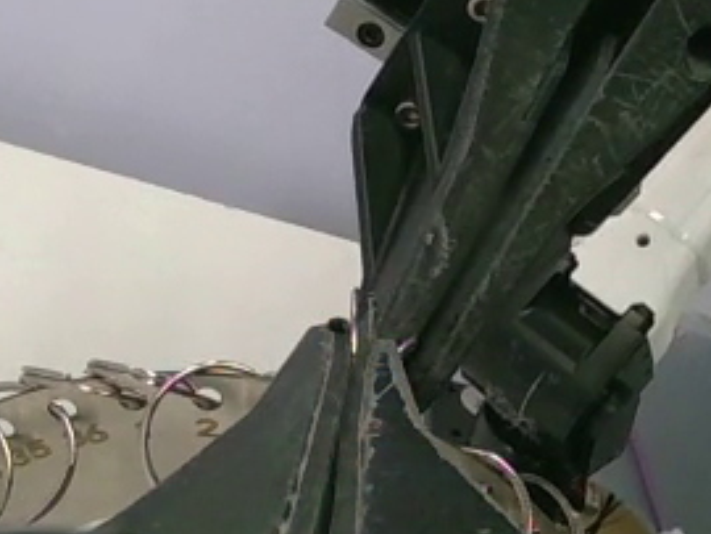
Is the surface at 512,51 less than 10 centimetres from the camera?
No
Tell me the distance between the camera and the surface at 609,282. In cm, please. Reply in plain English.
Somewhere near 49.1 centimetres.
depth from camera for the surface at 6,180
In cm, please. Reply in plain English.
Around 69.5 centimetres.
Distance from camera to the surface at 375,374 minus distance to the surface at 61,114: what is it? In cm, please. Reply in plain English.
Around -65.3 centimetres, I think.
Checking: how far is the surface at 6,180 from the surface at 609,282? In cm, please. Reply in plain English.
Best guess: 41.4 centimetres.
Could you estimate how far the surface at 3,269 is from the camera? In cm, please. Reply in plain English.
The surface at 3,269 sits about 61.8 centimetres away.
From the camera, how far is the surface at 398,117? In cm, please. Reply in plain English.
The surface at 398,117 sits about 21.4 centimetres away.
